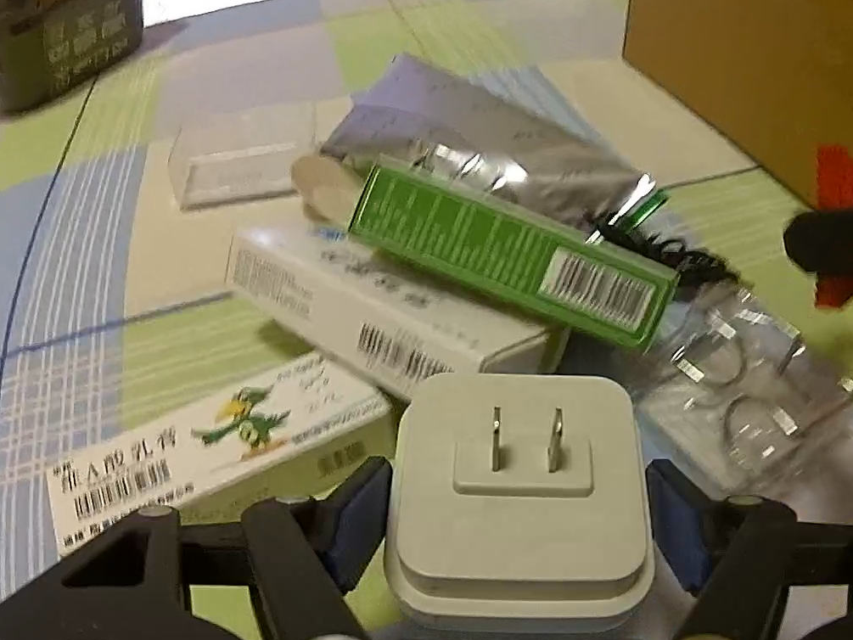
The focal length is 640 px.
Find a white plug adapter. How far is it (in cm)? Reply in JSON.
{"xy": [519, 496], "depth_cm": 12.9}
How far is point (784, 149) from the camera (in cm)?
35.5
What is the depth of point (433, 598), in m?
0.120
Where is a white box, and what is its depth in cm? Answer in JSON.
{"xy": [288, 432], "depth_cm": 19.4}
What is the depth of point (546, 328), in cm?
22.4
